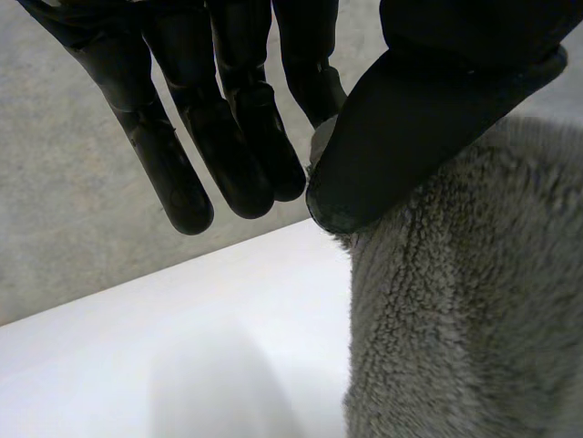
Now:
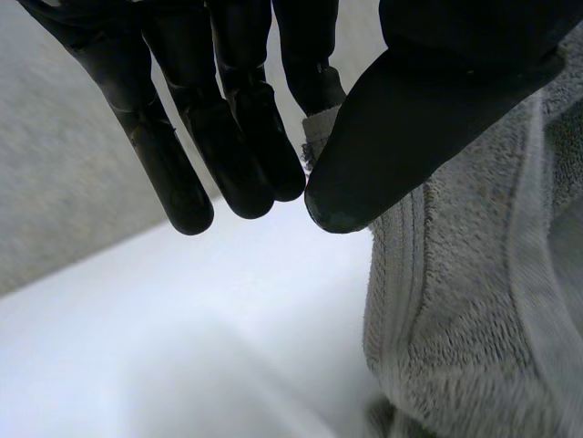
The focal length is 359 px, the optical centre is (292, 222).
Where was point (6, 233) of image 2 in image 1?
[105, 234]
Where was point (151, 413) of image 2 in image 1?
out of view
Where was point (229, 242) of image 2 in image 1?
[312, 271]
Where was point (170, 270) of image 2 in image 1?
[250, 293]
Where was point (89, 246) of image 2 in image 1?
[174, 255]
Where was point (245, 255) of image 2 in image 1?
[330, 290]
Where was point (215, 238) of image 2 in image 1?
[298, 265]
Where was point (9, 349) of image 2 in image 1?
[92, 350]
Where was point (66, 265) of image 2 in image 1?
[151, 271]
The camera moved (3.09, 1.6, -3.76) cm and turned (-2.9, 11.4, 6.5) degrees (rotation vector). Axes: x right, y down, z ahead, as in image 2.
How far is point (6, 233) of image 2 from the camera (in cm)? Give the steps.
In image 1: (105, 234)
Lens distortion: small
Without the rotation = (105, 234) rotated by (2.9, -11.4, -6.5) degrees = (5, 245)
Shift in y = 245 - 233 = 12 px
Pixels from centre = 245 - 222 = 23 px
Depth = (focal length * move down - pixels from centre * move ahead) / shift = (359 * 1.6 - 23 * (-3.76)) / 12 = (574.4 - (-86.48)) / 12 = 660.88 / 12 = 55.1 cm
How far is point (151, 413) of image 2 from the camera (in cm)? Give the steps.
In image 1: out of view, so can't triangulate
Depth by eye: about 31.1 cm
